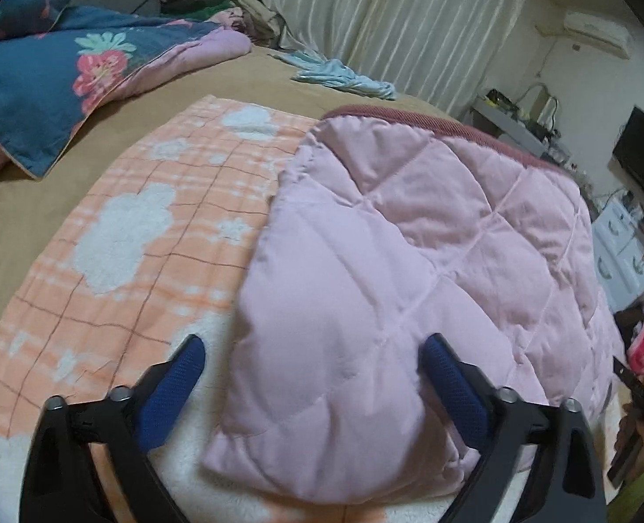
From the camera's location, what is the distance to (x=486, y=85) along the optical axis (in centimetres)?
197.5

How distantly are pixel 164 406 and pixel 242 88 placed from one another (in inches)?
26.81

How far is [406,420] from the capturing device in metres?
0.090

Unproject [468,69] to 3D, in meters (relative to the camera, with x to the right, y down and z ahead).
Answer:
(1.439, -1.849, 1.846)

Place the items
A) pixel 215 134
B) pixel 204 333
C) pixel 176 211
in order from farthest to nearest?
pixel 215 134
pixel 176 211
pixel 204 333

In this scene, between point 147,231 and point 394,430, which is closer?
point 394,430

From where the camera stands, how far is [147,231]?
21.0cm

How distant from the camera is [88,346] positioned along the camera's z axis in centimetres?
12.5

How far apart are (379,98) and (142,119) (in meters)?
0.865

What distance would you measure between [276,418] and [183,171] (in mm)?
289

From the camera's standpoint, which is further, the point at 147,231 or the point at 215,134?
the point at 215,134

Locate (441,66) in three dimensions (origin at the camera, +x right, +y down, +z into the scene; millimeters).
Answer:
(1139, -1829, 1885)

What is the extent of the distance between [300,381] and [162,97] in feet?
1.961

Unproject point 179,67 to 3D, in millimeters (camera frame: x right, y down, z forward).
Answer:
(-349, -486, 477)

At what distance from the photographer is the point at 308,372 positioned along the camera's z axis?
99 millimetres

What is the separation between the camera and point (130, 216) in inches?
8.44

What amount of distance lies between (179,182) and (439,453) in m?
0.321

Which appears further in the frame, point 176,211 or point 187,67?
point 187,67

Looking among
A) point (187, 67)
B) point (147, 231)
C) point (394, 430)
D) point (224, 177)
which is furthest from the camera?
point (187, 67)

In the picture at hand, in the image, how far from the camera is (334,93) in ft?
2.358

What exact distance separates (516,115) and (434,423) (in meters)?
3.069

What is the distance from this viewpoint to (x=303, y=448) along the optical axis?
88 millimetres

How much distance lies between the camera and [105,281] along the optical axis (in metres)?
0.163
